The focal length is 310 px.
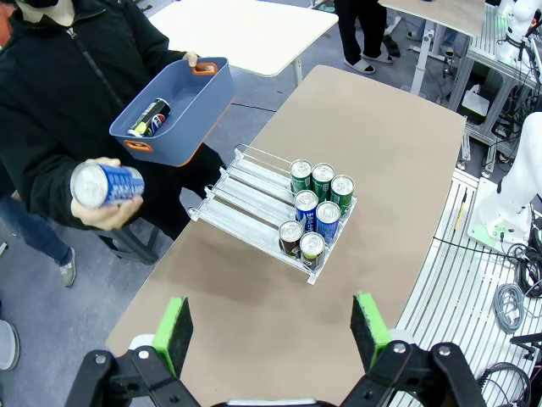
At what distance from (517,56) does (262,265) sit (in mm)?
1749

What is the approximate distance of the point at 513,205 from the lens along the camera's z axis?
2.270 feet

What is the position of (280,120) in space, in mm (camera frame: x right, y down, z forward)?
(27, -272, 960)

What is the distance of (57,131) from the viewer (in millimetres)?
555

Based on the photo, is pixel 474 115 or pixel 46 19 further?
pixel 474 115

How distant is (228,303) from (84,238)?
173.3 centimetres

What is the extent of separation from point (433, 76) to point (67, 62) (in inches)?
106.23

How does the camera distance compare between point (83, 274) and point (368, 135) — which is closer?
point (368, 135)

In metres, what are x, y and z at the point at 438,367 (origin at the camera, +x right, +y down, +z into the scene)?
(0.063, 0.061, 0.092)

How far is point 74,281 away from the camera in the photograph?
1.739m

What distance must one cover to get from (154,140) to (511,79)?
1.858 meters

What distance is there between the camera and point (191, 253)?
0.776 meters

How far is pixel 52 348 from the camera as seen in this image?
150.1cm

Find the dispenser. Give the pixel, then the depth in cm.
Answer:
(246, 196), 83.2 cm

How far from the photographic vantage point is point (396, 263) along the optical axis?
0.696 m

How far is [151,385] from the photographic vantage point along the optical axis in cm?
9.0

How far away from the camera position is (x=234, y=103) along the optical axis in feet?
7.639

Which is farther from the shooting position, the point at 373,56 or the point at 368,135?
the point at 373,56
